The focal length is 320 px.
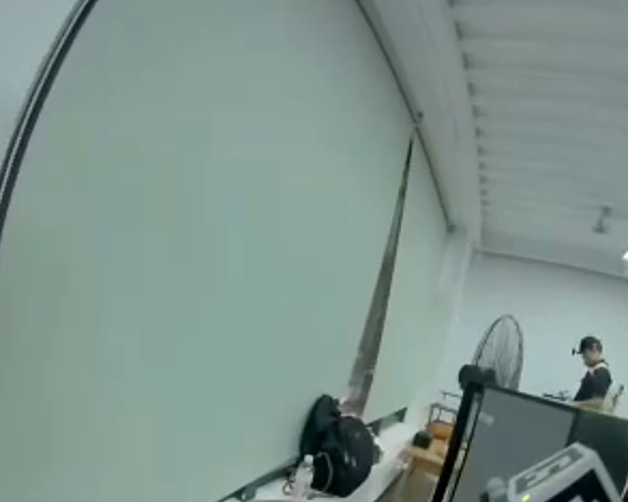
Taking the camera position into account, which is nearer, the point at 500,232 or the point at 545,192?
the point at 545,192

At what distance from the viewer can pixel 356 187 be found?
1.42 m

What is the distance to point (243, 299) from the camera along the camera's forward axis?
84.3cm

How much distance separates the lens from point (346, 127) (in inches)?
51.37

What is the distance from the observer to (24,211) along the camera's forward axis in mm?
392

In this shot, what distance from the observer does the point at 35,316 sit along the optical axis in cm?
39.6

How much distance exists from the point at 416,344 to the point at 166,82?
257.1 cm

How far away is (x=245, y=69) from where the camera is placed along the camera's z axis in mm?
808

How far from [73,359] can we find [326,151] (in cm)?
101.5

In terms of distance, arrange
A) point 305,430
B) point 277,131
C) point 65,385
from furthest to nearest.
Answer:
point 305,430
point 277,131
point 65,385

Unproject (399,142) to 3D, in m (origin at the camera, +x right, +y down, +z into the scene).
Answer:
(0.478, -0.619, 1.877)

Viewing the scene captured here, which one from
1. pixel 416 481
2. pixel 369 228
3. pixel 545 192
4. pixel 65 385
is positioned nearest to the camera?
pixel 65 385

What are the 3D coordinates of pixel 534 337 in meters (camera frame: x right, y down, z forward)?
(2.496, 0.816, 3.219)

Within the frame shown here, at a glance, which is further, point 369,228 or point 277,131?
point 369,228

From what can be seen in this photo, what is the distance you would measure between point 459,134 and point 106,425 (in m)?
2.51

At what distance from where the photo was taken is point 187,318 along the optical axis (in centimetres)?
67.8

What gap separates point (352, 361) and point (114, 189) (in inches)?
53.68

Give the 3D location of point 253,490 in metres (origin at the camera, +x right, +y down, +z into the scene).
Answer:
(-0.213, 0.869, 0.950)

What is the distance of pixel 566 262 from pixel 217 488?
4086 mm

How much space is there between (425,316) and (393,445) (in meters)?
1.15

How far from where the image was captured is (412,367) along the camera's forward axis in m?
2.61

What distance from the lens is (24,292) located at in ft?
1.26

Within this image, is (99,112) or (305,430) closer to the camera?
(99,112)
